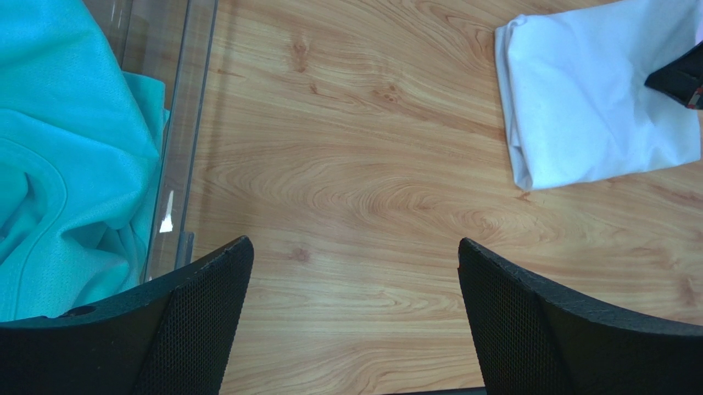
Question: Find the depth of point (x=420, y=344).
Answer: around 33.3cm

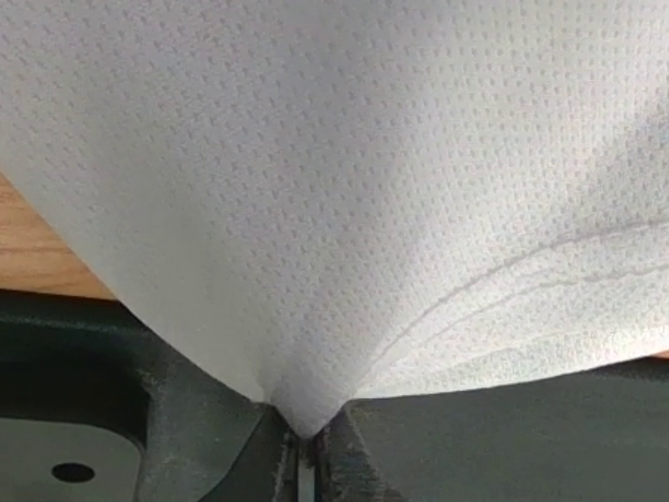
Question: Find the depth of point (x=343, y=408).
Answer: around 13.3cm

